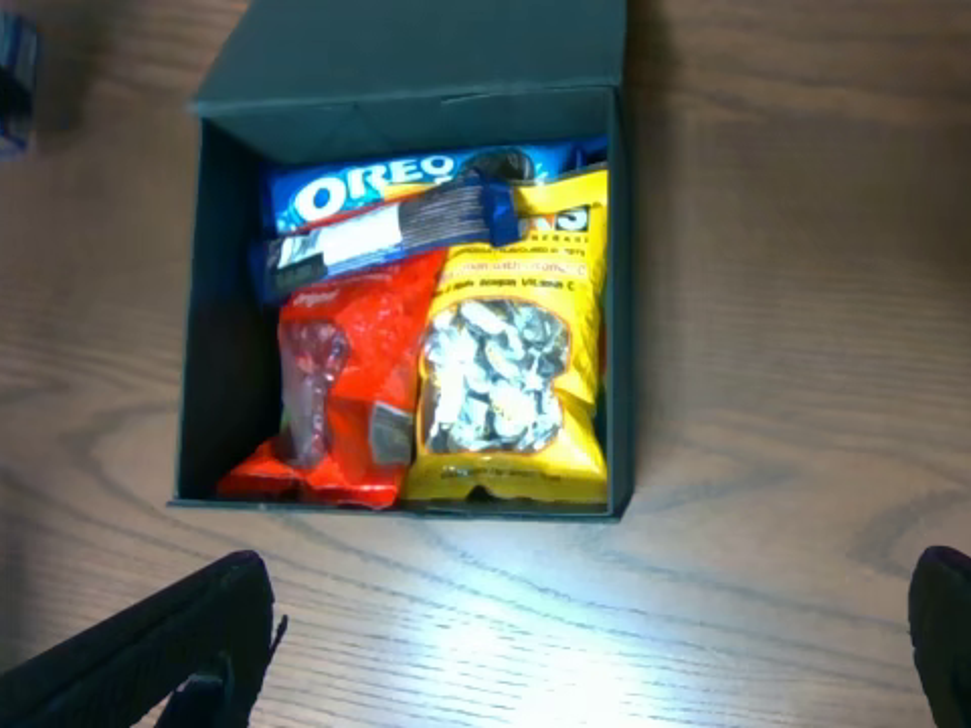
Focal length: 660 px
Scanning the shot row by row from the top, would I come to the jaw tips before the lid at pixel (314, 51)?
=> no
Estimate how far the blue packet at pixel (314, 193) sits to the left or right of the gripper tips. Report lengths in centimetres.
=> left 13.6cm
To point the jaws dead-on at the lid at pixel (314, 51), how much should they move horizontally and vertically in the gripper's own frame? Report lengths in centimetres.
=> left 12.5cm; up 7.6cm
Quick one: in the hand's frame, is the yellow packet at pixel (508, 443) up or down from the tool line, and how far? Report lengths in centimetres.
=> down 8.8cm
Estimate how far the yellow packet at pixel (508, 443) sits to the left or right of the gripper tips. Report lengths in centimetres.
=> left 3.4cm
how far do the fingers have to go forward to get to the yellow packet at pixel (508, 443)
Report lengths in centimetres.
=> approx. 18.5cm
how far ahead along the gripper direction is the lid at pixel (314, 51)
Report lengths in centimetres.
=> approx. 26.2cm
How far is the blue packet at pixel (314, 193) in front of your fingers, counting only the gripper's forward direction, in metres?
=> approx. 0.263m
